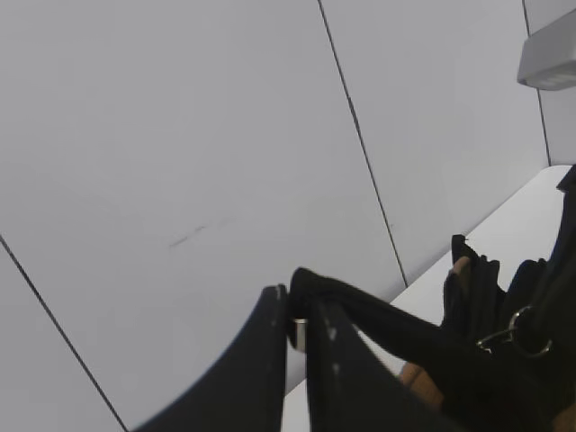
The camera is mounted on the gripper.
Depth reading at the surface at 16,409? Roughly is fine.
The surface at 16,409 sits 15 in from the camera.

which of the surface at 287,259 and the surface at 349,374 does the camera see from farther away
Between the surface at 287,259 and the surface at 349,374, the one lying at greater depth is the surface at 287,259.

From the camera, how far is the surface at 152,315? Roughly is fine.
Along the camera's viewing axis, the surface at 152,315 is 18 in out.

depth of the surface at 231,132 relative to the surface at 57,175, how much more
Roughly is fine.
Behind the surface at 57,175, at a greater camera distance, sits the surface at 231,132, by 3 in.

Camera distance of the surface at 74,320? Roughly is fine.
Along the camera's viewing axis, the surface at 74,320 is 16 in out.

